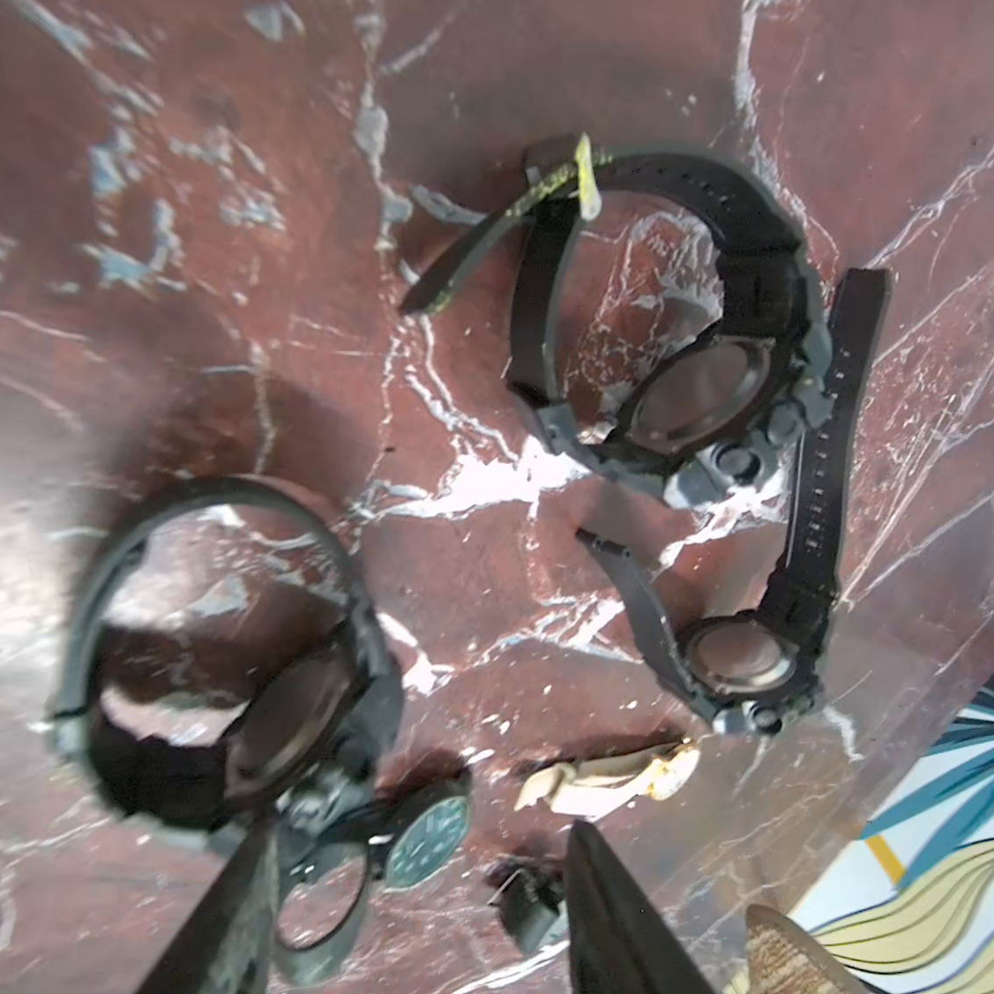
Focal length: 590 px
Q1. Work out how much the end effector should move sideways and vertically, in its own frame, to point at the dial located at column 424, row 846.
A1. right by 0.2 centimetres, down by 11.1 centimetres

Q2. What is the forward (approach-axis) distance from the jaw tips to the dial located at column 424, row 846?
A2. roughly 7.9 centimetres

